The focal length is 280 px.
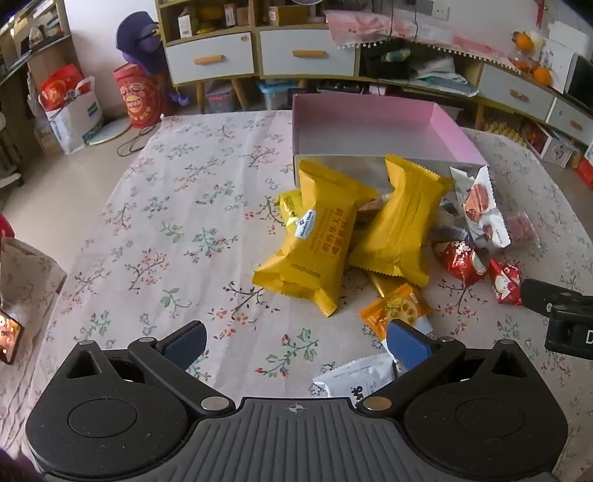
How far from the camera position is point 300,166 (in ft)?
0.78

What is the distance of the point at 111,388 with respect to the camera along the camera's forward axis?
0.05 metres

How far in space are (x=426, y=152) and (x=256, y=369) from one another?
0.37m

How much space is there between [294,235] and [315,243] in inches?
0.69

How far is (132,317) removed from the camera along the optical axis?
224 millimetres

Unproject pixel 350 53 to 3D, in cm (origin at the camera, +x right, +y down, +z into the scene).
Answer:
(20.2, -76.4, 83.0)

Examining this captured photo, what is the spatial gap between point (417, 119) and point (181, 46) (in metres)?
0.97

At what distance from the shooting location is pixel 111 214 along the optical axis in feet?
1.02

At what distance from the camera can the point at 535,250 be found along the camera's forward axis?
254mm

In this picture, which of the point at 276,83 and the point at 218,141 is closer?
the point at 218,141

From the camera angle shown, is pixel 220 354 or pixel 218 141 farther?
pixel 218 141

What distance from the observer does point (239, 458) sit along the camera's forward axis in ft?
0.13

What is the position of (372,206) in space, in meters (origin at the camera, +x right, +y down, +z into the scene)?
(0.068, -0.044, 0.242)

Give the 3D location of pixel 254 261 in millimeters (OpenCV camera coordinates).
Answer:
(-41, 6, 260)

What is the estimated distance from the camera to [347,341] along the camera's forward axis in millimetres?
210

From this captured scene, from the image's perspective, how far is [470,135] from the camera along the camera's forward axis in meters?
0.42

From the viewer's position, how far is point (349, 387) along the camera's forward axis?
0.576ft

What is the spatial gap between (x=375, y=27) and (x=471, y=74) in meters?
0.47

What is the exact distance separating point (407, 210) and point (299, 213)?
0.344 ft

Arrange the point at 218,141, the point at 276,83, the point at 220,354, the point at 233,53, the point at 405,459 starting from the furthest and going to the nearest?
the point at 276,83 > the point at 233,53 > the point at 218,141 > the point at 220,354 > the point at 405,459

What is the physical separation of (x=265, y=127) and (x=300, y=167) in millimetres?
225

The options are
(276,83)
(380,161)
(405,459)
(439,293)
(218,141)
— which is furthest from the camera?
(276,83)
